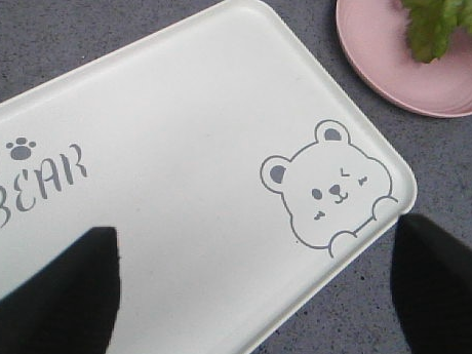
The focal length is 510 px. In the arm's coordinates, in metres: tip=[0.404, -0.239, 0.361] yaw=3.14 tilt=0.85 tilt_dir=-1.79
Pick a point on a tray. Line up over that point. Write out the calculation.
Tray: pixel (206, 140)
Going straight down, the gripper lands at: (148, 330)
Gap right in the picture ≈ 0.036 m
Gap up in the picture ≈ 0.154 m
Picture right, in the arm's axes = (cos(yaw), sin(yaw)) = (cos(3.14), sin(3.14)) = (-1.000, 0.002)
Picture up, in the arm's axes = (-sin(yaw), cos(yaw)) = (-0.002, -1.000)
Move = gap right × picture right + gap up × picture up = 0.036 × (-1.000, 0.002) + 0.154 × (-0.002, -1.000) = (-0.036, -0.154) m
Target = tip + move = (0.404, -0.239) + (-0.036, -0.154) = (0.368, -0.393) m
Distance to move = √((-0.036)² + (-0.154)²) = 0.158 m
Lined up to begin with (within 0.02 m)? 0.158 ≥ 0.02, so no
